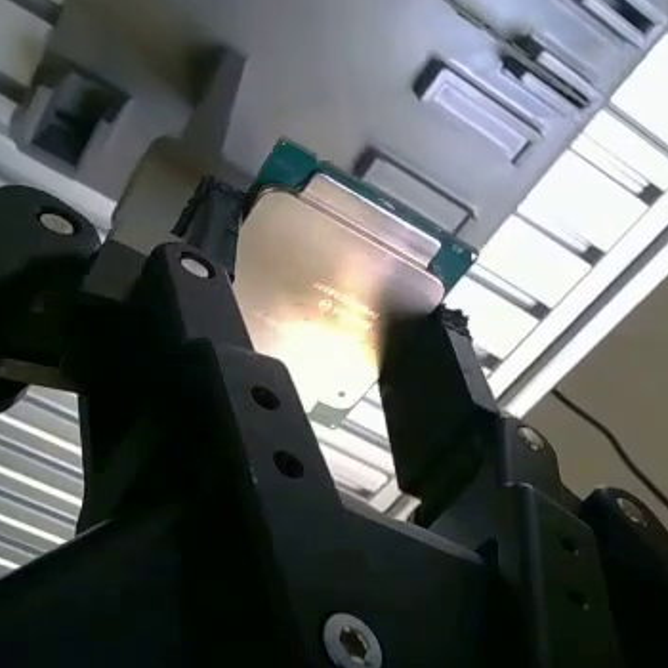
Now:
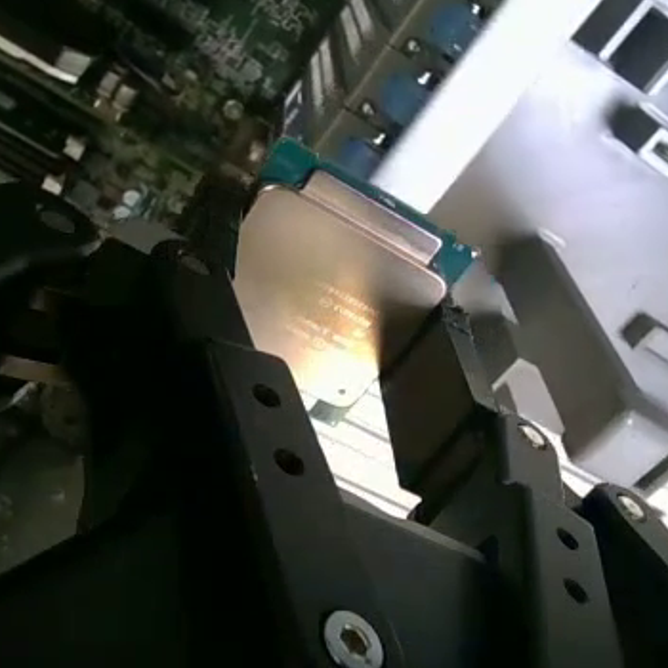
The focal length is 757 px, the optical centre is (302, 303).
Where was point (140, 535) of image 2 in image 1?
on the gripper
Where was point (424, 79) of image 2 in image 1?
out of view
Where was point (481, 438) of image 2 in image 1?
on the gripper
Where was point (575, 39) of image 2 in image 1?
out of view
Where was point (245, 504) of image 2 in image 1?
on the gripper
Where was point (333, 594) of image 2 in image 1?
on the gripper
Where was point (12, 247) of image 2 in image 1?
on the gripper
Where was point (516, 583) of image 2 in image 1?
on the gripper
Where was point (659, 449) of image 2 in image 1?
hidden
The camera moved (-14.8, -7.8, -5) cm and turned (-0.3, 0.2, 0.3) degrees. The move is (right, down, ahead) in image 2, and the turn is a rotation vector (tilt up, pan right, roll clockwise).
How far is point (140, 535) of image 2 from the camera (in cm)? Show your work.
In image 1: it moves with the camera, so can't triangulate
Depth ~ 7.3 cm
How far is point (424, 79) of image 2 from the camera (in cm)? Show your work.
In image 1: out of view, so can't triangulate
Depth ~ 19.3 cm
